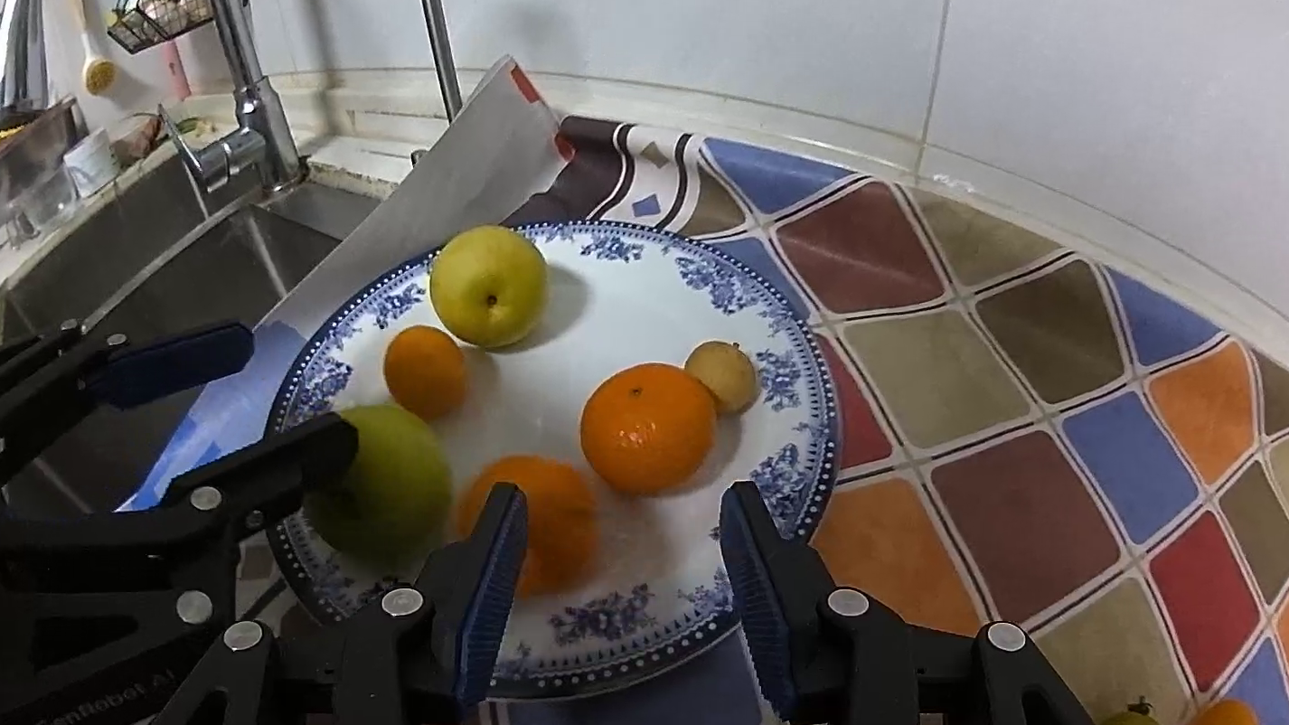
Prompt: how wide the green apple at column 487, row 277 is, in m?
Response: About 0.046 meters.

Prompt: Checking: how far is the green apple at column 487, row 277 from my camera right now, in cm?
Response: About 20.4 centimeters.

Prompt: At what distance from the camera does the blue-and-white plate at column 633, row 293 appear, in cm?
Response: About 24.5 centimeters.

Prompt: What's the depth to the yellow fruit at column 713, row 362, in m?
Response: About 0.188 meters.

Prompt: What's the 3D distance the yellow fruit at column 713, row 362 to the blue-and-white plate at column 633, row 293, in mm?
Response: About 69 millimeters.

